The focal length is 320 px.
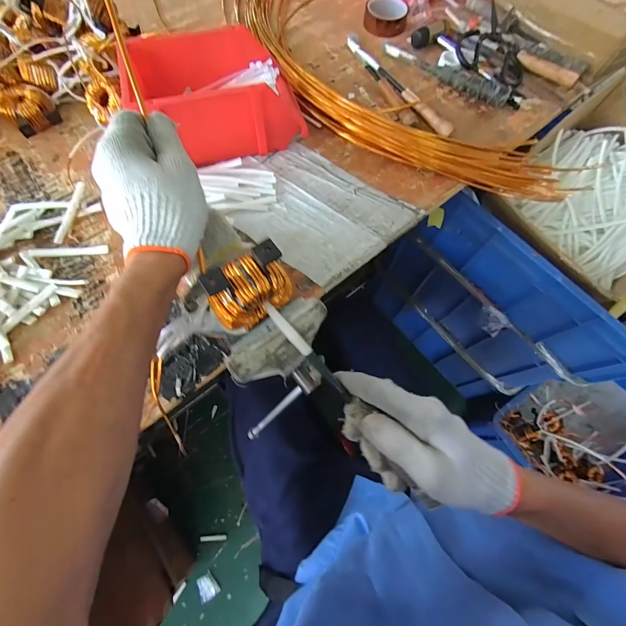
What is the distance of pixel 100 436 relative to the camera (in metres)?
0.199

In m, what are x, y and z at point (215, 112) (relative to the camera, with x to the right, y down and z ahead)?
(-0.140, -0.288, 0.453)

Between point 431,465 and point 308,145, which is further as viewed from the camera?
point 308,145

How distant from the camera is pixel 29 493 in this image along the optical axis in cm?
16.8

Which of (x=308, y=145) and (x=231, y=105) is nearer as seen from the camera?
(x=231, y=105)

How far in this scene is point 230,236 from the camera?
351mm

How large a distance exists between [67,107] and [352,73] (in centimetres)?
54.2

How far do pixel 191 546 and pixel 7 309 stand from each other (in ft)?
3.170

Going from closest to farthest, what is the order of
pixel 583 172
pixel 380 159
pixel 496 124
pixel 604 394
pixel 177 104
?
pixel 177 104
pixel 380 159
pixel 496 124
pixel 583 172
pixel 604 394

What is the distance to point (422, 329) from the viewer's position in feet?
3.755

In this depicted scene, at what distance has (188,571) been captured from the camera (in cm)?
97.3

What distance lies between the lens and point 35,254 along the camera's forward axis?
45.4cm

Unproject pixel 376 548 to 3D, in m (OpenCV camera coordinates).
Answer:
(0.071, 0.262, 0.352)

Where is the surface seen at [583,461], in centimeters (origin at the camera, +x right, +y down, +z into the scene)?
(96.3, 52.9, 112.2)

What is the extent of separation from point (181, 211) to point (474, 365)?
3.342ft

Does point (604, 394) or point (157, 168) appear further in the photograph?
point (604, 394)

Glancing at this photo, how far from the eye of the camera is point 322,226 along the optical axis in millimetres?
494

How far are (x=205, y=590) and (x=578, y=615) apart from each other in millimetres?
1092

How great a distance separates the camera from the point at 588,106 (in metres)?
0.715

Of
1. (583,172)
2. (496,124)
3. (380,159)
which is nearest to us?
(380,159)

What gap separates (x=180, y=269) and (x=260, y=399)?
0.832ft

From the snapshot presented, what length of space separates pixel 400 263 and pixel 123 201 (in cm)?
86.1

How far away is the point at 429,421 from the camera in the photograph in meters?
0.267
